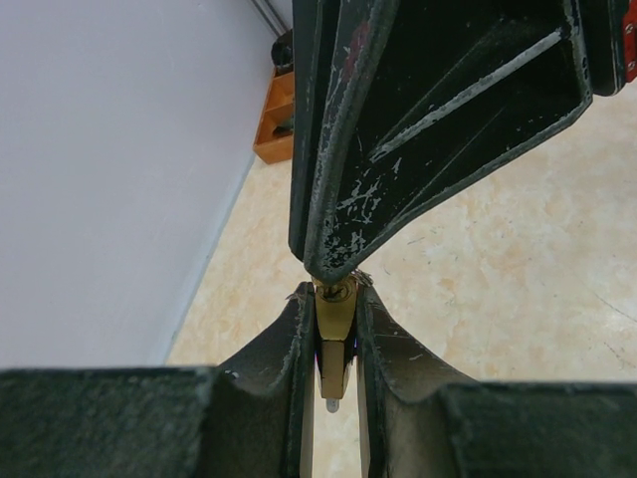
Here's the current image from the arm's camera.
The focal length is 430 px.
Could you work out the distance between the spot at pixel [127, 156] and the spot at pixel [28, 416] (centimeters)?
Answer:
70.3 cm
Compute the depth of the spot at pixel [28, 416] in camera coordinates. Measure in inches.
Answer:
1.3 in
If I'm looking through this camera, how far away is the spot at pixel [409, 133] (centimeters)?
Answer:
9.6 cm
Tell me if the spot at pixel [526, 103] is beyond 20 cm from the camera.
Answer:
nope
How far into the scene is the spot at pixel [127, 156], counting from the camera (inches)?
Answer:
26.3 in
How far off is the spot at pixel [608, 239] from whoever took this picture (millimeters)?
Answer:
442 mm
